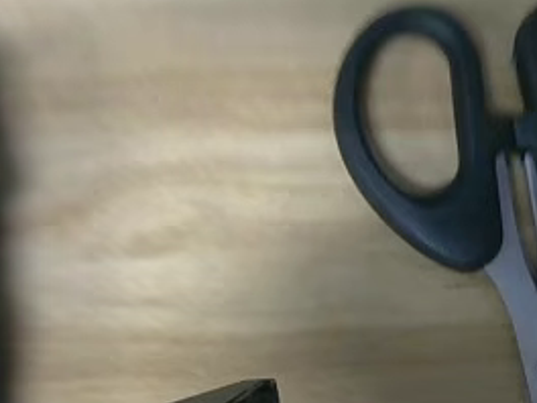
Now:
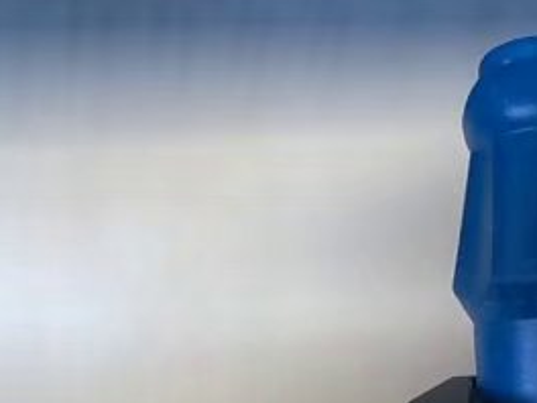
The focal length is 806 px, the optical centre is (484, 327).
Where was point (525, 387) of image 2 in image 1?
moved
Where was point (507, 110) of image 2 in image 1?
moved
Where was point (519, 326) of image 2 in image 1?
moved
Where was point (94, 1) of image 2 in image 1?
out of view
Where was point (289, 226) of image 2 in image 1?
out of view
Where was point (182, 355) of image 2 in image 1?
out of view
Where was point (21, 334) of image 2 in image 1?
out of view
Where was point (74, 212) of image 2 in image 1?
out of view
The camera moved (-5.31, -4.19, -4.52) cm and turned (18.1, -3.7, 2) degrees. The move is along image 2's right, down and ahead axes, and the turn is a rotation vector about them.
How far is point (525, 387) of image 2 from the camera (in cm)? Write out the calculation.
In image 1: it moved, so can't triangulate
Estimated depth ≈ 8.9 cm
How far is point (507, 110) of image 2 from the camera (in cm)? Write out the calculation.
In image 1: it moved, so can't triangulate
Estimated depth ≈ 9.3 cm
